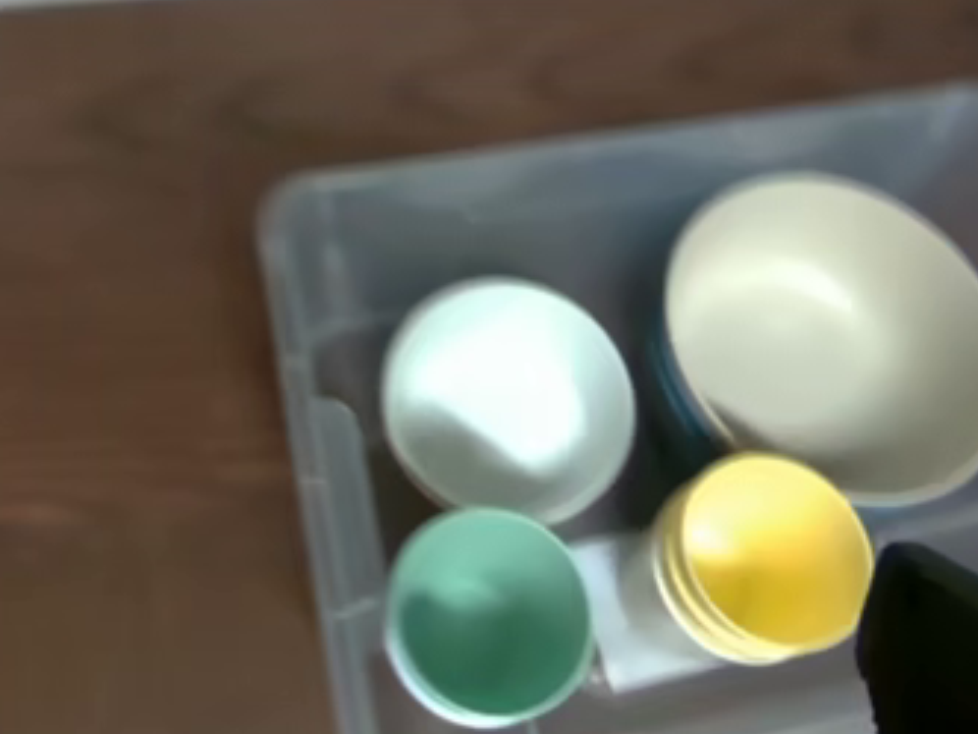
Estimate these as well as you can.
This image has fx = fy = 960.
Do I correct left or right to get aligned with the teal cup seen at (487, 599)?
Right, I think.

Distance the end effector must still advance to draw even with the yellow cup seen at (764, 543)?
Roughly 0.253 meters ahead of the tips.

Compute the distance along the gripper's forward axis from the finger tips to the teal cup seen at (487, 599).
About 0.219 meters.

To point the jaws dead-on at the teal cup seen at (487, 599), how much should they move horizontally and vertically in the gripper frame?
In the gripper's own frame, pointing the fingers straight at the teal cup seen at (487, 599) calls for a shift of 0.041 meters to the right and 0.224 meters down.

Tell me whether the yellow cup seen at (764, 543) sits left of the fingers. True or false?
false

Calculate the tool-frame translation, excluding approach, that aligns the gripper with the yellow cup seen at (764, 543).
Shift 0.167 meters to the right and 0.225 meters down.

